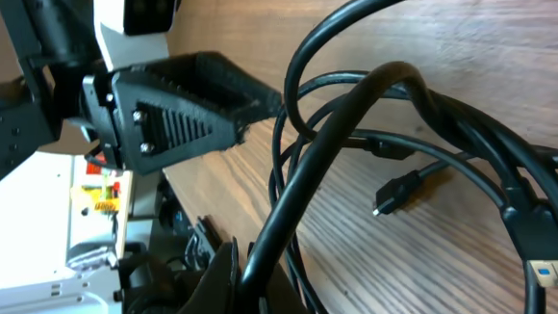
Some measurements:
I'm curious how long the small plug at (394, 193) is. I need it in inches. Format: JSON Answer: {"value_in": 1.6}
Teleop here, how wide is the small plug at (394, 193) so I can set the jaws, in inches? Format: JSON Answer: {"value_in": 0.7}
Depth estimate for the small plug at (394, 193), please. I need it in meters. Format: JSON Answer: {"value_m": 0.228}
